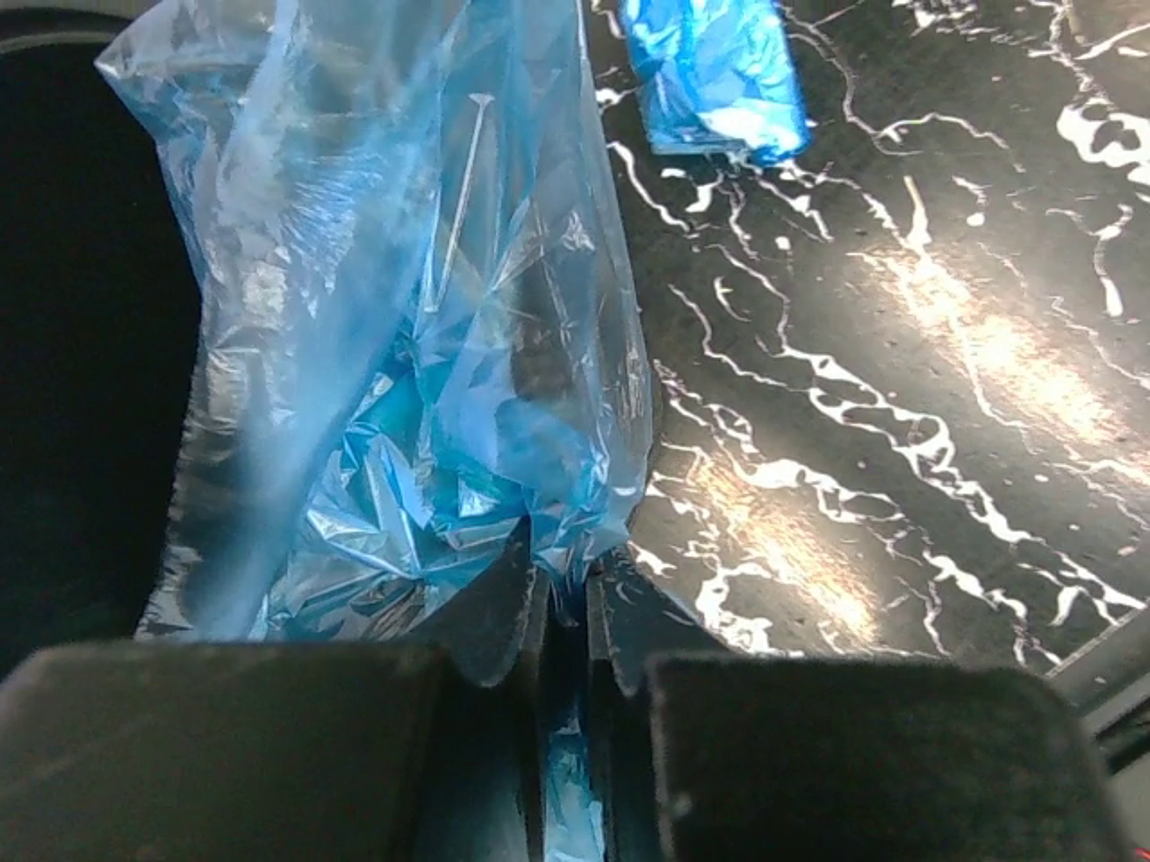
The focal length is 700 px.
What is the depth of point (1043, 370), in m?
0.34
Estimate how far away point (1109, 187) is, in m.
0.32
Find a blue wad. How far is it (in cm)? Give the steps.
Location: (712, 63)
Endpoints: (639, 93), (791, 63)
Apparent size = sqrt((791 - 639)^2 + (93 - 63)^2) = 155 px
Actual size: about 7.1 cm
Distance from the camera = focal length * actual size / apparent size = 700 * 7.1 / 155 = 32.1 cm
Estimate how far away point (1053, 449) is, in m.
0.35
